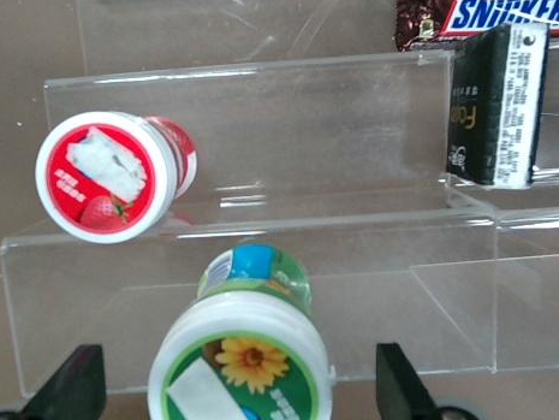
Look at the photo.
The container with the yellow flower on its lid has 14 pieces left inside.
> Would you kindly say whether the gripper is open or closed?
The gripper is open.
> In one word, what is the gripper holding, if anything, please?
Nothing
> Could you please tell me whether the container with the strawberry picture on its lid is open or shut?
The container with the strawberry on its lid is shut.
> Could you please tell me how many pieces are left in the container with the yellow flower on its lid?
14 pieces
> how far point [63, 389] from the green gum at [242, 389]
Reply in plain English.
roughly 0.047 meters
